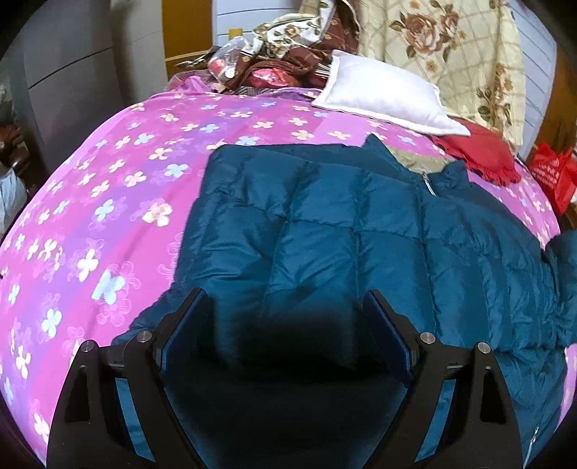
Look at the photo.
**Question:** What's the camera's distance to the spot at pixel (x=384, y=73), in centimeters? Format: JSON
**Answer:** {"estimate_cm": 49.4}

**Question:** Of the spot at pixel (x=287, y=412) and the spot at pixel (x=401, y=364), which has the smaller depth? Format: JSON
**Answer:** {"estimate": "spot at pixel (x=401, y=364)"}

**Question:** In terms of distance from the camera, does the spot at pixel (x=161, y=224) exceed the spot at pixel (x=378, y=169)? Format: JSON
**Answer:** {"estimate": false}

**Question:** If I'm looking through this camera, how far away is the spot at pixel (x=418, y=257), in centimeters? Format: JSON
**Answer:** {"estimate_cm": 14.9}

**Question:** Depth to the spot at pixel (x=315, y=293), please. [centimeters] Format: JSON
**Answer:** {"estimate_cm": 13.9}

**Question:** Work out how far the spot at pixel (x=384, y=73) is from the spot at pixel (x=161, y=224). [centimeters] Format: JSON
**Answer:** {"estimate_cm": 70.9}

